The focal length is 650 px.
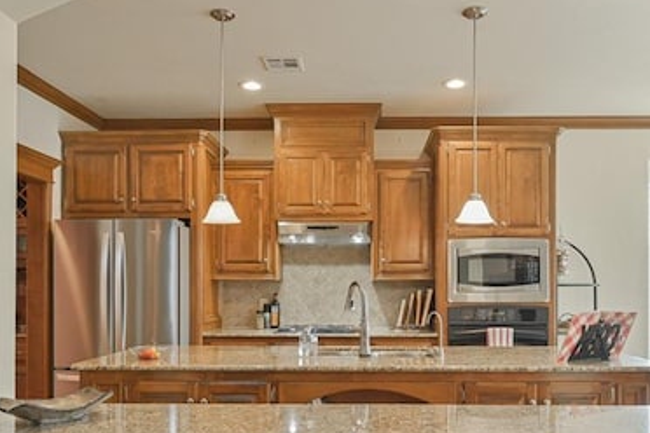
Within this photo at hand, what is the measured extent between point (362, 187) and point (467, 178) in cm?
80

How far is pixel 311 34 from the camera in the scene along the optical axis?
3734 millimetres

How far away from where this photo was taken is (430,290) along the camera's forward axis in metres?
5.22

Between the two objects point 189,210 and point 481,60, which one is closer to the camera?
point 481,60

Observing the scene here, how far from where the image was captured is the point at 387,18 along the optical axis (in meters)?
3.49

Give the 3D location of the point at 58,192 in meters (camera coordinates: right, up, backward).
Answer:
(-2.00, 0.17, -5.03)

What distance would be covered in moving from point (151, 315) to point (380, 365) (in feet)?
7.33

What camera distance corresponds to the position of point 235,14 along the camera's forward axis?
348 centimetres

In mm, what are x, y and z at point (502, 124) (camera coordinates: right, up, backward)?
(1450, 741, -5355)

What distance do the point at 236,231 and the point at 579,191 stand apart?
2900 millimetres

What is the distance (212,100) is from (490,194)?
7.23 feet

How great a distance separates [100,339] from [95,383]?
5.36 feet

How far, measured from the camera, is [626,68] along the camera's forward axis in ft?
14.0

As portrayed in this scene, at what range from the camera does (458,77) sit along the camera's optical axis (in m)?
4.45

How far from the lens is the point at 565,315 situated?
17.8ft

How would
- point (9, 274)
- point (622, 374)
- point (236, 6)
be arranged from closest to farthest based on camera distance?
point (9, 274) → point (622, 374) → point (236, 6)

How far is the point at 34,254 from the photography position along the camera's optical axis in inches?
188

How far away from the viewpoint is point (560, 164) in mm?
5561

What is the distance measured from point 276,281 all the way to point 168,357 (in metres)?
2.32

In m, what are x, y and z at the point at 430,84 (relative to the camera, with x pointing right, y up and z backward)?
(0.74, 0.91, -4.62)

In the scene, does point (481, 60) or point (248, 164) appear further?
point (248, 164)

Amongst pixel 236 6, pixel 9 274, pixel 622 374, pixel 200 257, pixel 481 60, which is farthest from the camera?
pixel 200 257

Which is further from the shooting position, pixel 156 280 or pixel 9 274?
pixel 156 280
